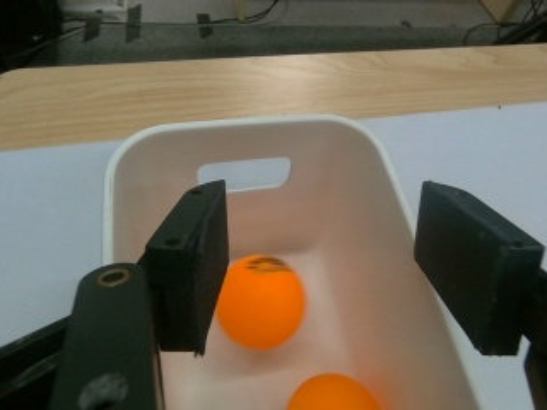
Can you estimate how far the point at (515, 245) is from the point at (281, 140), in centimeters? Tell me briefly.
Answer: Approximately 10 cm.
Is the bin @ (250, 128) nearer than 20 cm to the camera or not? Write 1 for yes and 0 for no.
Answer: 1
Roughly how far is the bin @ (250, 128) from the point at (486, 195) in the actual scene, in centimeters? Tell me briefly.
Answer: Looks like 20 cm.
Determine whether the point at (200, 140) or the point at (486, 195) is closer to the camera. Tell me briefly.
Answer: Closer: the point at (200, 140)
Which is nearer to the camera, would you say: the point at (537, 279) or the point at (281, 140)? Tell me briefly.
Answer: The point at (537, 279) sits closer.
Can you measure the point at (341, 65) to the point at (412, 393), in centimeters? Tell me briefly.
Answer: Straight line: 29 cm.
